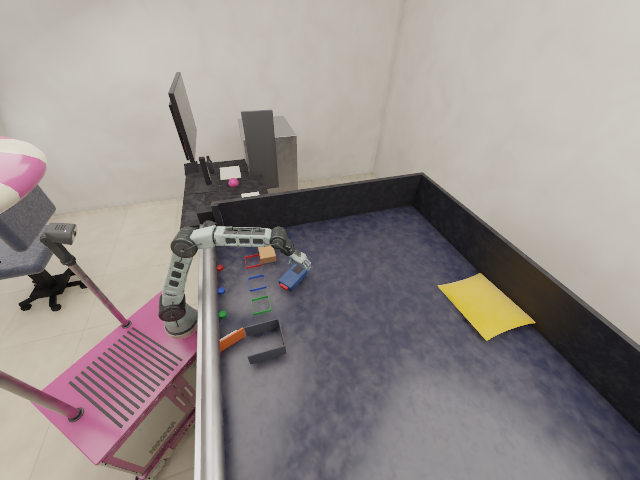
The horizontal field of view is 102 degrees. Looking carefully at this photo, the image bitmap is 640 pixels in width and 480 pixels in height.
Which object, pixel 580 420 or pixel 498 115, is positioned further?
pixel 498 115

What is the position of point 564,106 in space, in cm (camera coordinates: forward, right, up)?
(172.2, 162.9, 88.9)

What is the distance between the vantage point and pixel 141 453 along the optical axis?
130.8 cm

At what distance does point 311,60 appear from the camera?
9.933 ft

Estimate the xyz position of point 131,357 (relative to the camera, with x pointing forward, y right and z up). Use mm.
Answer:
(1402, -1023, -637)

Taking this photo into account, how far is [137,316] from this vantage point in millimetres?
1585

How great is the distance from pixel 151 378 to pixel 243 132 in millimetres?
2177

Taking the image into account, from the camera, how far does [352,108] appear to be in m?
3.547

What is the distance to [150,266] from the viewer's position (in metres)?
2.684

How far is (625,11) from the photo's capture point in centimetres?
139.4

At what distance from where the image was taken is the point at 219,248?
163.2 centimetres

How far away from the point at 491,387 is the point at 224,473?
3.466ft

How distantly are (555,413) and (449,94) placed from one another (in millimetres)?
2673

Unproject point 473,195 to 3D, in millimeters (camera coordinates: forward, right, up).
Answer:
(2533, 1504, 436)

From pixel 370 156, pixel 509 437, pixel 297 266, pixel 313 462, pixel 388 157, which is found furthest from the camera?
pixel 370 156

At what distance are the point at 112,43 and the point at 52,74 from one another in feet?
2.112

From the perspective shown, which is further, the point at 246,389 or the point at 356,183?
the point at 356,183

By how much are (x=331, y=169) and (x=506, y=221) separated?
251.2 cm

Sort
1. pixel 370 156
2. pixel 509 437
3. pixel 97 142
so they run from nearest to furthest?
pixel 509 437
pixel 97 142
pixel 370 156

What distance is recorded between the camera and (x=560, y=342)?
119.0cm

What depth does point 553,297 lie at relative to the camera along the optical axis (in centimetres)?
118.3

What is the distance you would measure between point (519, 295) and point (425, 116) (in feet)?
7.708
